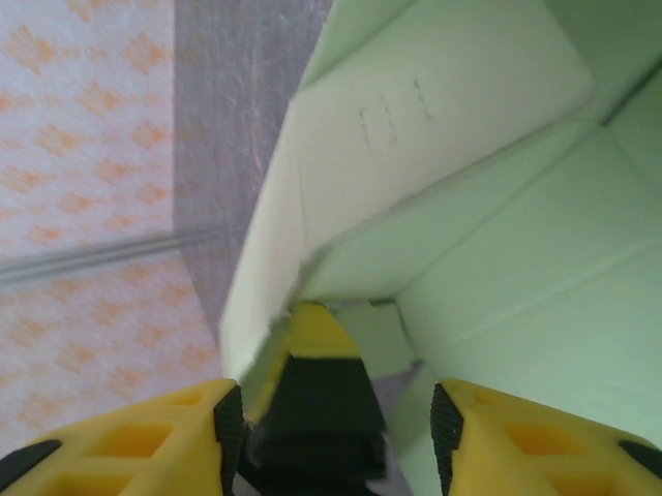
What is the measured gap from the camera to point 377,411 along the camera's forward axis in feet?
0.610

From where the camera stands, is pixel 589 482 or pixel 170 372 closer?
pixel 589 482

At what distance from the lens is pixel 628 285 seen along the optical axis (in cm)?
13.2

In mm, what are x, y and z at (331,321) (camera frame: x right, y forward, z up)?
(-2, 205, -39)

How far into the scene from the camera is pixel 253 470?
0.168 metres

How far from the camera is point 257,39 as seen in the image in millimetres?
321

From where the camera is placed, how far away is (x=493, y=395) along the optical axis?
7.9cm

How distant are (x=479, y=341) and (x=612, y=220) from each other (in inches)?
3.32

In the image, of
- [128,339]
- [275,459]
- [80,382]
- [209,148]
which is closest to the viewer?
[275,459]

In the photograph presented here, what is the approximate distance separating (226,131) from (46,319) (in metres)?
0.561

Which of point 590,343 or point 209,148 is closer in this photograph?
point 590,343

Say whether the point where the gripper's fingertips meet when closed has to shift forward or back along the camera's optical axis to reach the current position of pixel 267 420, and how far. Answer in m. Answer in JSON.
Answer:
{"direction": "forward", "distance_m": 0.075}

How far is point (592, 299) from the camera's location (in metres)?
0.143

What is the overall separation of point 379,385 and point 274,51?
9.93 inches

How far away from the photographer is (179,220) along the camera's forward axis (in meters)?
0.755

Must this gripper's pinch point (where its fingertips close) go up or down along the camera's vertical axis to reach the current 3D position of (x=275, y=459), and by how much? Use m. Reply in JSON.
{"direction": "down", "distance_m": 0.055}

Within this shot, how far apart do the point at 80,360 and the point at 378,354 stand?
2.219ft

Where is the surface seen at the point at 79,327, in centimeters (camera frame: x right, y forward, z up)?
(-46.6, 73.0, -15.0)

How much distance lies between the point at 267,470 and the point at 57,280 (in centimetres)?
78.0

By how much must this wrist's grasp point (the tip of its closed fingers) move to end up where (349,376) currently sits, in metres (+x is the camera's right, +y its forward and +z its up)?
(0.006, 0.093, -0.026)

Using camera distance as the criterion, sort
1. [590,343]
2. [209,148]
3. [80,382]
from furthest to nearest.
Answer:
[80,382], [209,148], [590,343]

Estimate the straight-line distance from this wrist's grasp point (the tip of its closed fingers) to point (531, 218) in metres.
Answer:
0.108

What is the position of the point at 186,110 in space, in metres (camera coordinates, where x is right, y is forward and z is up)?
(-0.200, 0.542, 0.181)

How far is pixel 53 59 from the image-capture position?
49.1 centimetres

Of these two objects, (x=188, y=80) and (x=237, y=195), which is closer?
(x=237, y=195)

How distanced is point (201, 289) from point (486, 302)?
620 mm

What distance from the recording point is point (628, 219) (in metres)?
0.127
